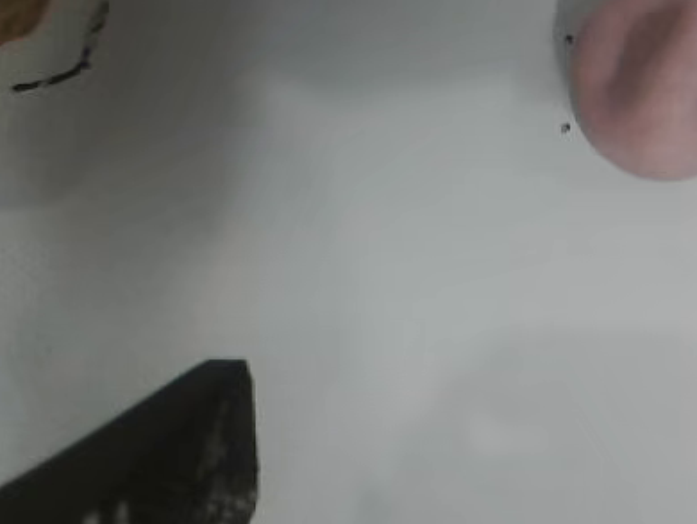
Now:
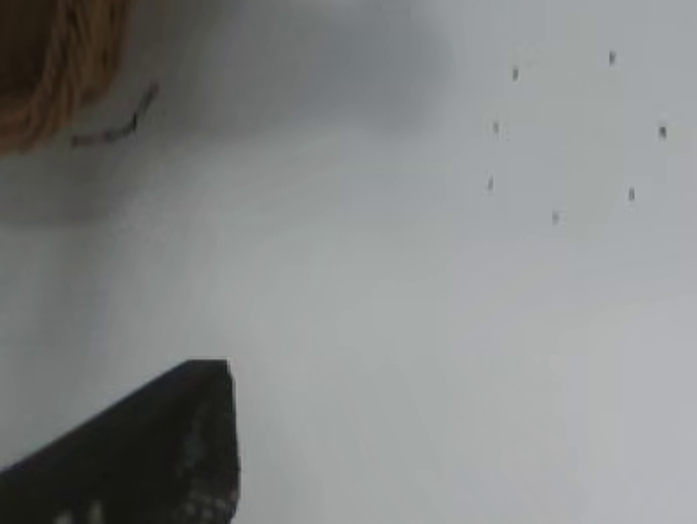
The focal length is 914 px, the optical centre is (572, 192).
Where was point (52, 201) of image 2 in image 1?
[0, 167]
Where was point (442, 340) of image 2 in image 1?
[510, 332]
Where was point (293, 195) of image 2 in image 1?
[300, 146]
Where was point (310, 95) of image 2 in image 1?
[306, 5]
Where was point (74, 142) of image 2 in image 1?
[14, 88]
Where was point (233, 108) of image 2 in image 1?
[207, 29]
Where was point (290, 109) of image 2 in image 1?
[282, 27]
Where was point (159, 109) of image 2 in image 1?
[114, 37]
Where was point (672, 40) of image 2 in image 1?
out of view
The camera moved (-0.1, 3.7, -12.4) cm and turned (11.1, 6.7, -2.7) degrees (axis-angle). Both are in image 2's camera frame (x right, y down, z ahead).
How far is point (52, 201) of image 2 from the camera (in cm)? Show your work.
Same point in image 1: (0, 167)
Lens distortion: too large to triangulate
Estimated depth ≈ 41.5 cm
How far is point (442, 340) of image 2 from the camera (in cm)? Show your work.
Same point in image 1: (510, 332)
Lens distortion: small
With the camera's turn undone = (510, 332) rotated by (-11.1, -6.7, 2.7) degrees = (384, 519)
Disparity in y = 519 - 340 = 179 px
Pixels from centre = 519 - 192 = 327 px
Depth = (focal length × move down - pixels from centre × move ahead) / disparity = (914 × 3.7 - 327 × (-12.4)) / 179 = (3381.8 - (-4054.8)) / 179 = 7436.6 / 179 = 41.5 cm
